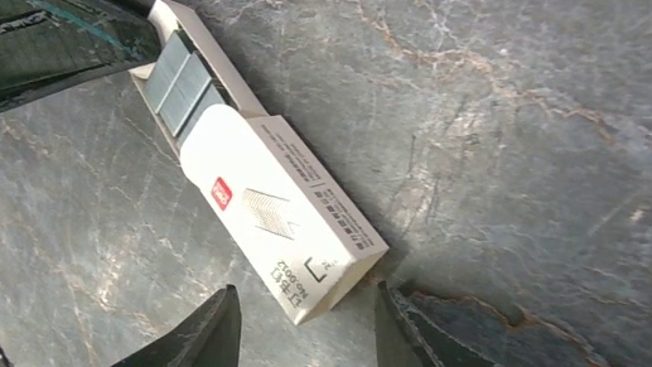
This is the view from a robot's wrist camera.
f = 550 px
tool tip to the white cardboard staple box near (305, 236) along axis = 11 mm
